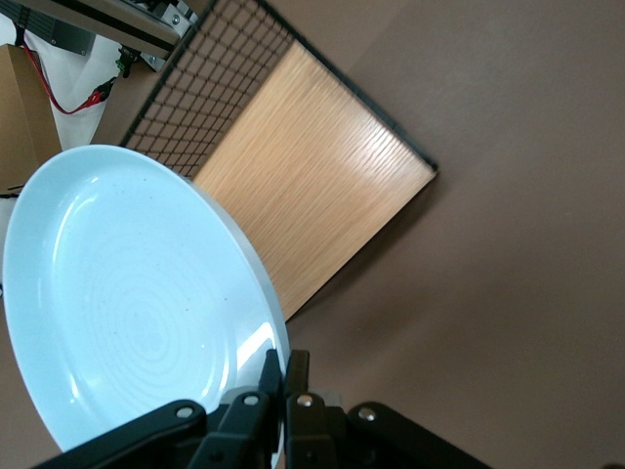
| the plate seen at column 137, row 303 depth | 19.7 cm. |
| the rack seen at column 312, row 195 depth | 30.9 cm. |
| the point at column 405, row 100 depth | 42.6 cm. |
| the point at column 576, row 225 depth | 39.2 cm. |
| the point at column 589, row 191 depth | 38.4 cm. |
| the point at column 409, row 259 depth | 45.3 cm. |
